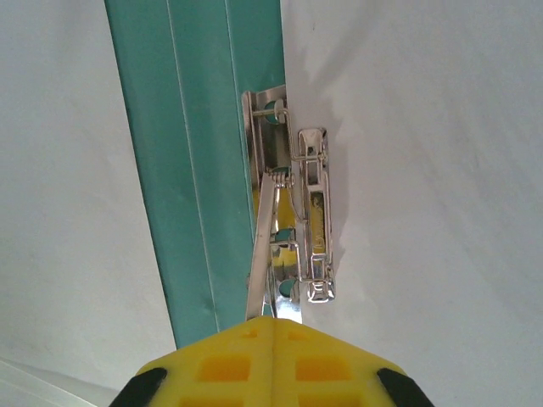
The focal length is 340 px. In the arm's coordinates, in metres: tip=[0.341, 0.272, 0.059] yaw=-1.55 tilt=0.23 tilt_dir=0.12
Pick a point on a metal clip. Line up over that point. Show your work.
Metal clip: pixel (291, 264)
Spot straight below the gripper: (276, 277)
Error right in the image ≈ 0.006 m
Error up in the image ≈ 0.006 m
Image right, in the arm's axes = (cos(yaw), sin(yaw)) = (cos(-1.55), sin(-1.55)) = (0.021, -1.000)
Image up, in the arm's axes = (-sin(yaw), cos(yaw)) = (1.000, 0.021)
Move = error right × image right + error up × image up = 0.006 × (0.021, -1.000) + 0.006 × (1.000, 0.021) = (0.006, -0.006) m
New position = tip + move = (0.341, 0.272) + (0.006, -0.006) = (0.347, 0.266) m
Length of the move = √(0.006² + (-0.006)²) = 0.008 m
Lined up before the move (within 0.02 m)? 0.008 < 0.02, so yes
